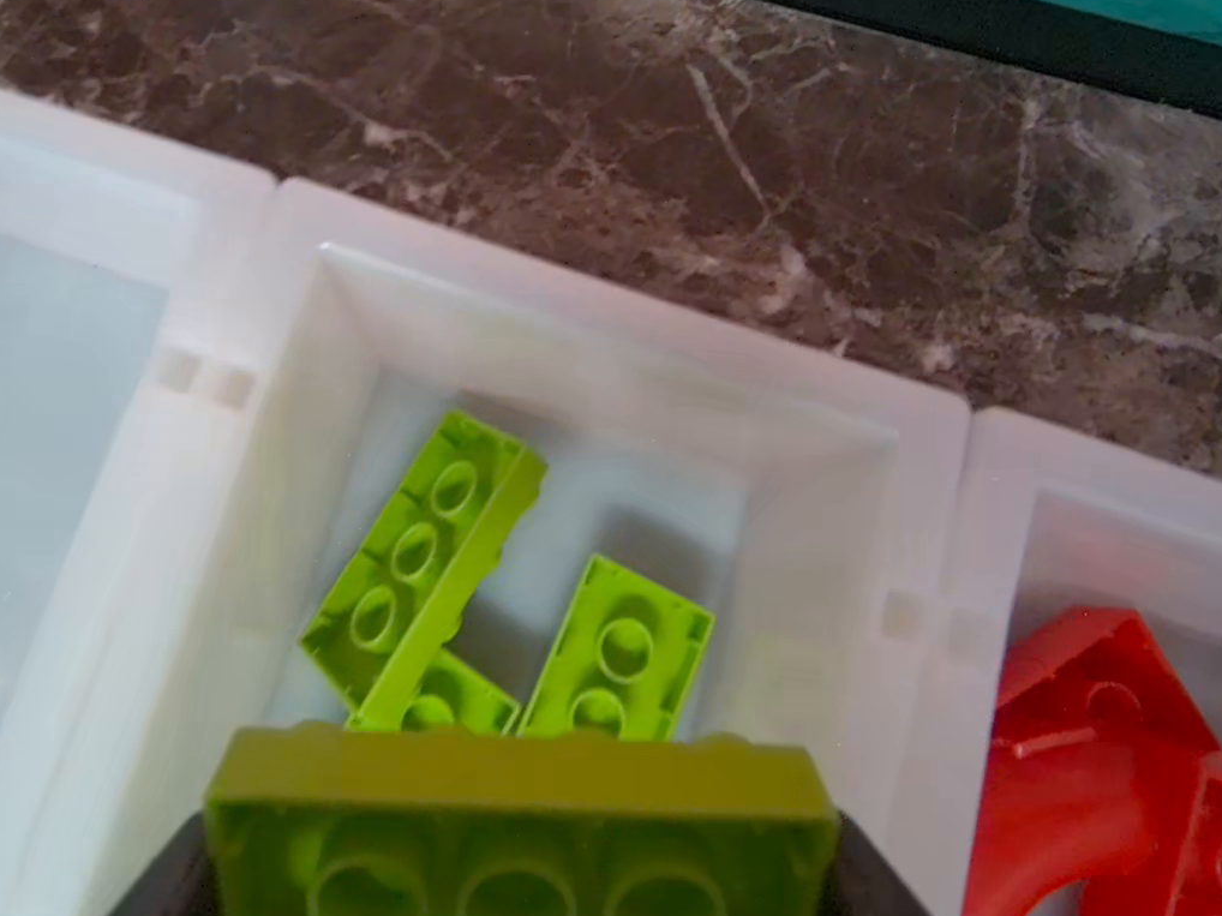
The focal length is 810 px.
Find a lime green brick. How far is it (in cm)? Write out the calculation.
Position in the image: (462, 888)
Edge pixels: (219, 877), (819, 895)
Size in the image = sqrt((819 - 219)^2 + (895 - 877)^2) = 600 px
Actual size ≈ 5.6 cm
Distance from the camera = focal length * actual size / size in the image = 810 * 5.6 / 600 = 7.6 cm
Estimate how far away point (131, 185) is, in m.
0.144
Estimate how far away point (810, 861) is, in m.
0.074
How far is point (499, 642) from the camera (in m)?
0.197
